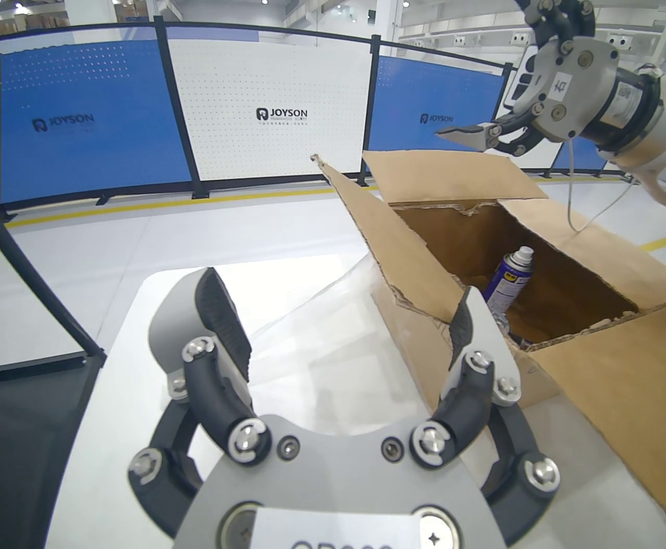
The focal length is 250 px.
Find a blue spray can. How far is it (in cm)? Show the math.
Position in the image: (513, 275)
Edge pixels: (496, 269), (522, 287)
Apparent size = √((522 - 496)² + (287 - 269)²) = 32 px
True size ≈ 4.3 cm
Depth = focal length × true size / apparent size = 250 × 4.3 / 32 = 33.6 cm
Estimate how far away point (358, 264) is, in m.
0.483
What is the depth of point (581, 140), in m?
3.097
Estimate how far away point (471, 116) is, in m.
2.434
